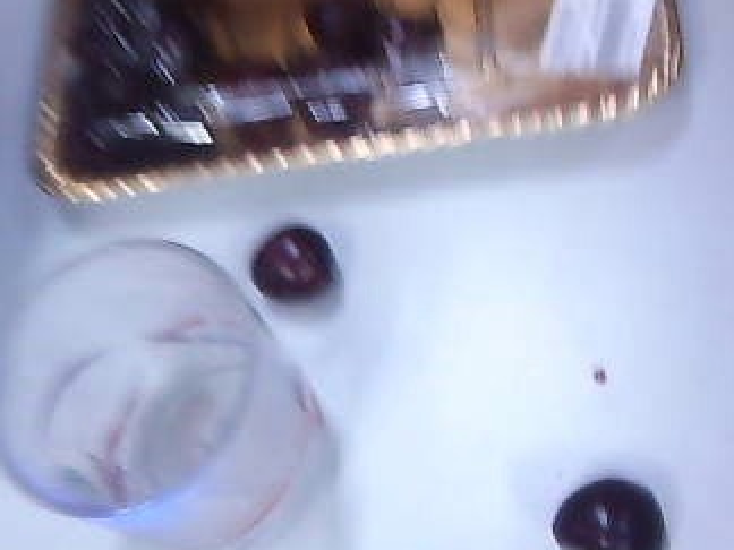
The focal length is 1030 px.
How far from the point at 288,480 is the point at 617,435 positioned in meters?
0.102

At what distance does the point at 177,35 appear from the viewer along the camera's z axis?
40.1cm

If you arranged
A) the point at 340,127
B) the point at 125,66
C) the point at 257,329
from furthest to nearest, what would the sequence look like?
the point at 125,66, the point at 340,127, the point at 257,329

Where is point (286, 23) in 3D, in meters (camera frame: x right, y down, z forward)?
(-0.031, -0.098, 0.400)

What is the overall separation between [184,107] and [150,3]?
0.181 ft

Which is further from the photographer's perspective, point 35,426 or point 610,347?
point 610,347

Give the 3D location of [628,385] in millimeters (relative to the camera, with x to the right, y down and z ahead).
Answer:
(81, 35, 329)

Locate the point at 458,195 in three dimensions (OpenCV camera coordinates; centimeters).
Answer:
(3.3, -2.8, 37.1)

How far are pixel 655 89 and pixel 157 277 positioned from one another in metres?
0.173

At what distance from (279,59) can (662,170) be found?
0.143 m

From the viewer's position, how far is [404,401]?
34.3 centimetres

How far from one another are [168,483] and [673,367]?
167mm

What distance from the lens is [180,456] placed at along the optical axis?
345 mm

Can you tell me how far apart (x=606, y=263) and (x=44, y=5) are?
0.914 ft

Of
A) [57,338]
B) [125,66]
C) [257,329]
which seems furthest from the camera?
[125,66]

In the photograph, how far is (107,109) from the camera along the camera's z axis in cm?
39.2

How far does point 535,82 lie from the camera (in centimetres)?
35.6

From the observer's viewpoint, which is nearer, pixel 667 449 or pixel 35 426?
pixel 35 426

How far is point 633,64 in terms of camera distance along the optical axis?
351 mm

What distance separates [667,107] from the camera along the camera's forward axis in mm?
367

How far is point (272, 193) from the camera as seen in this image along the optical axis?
38.9cm

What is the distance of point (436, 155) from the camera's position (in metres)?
0.381

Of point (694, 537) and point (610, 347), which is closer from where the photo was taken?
point (694, 537)
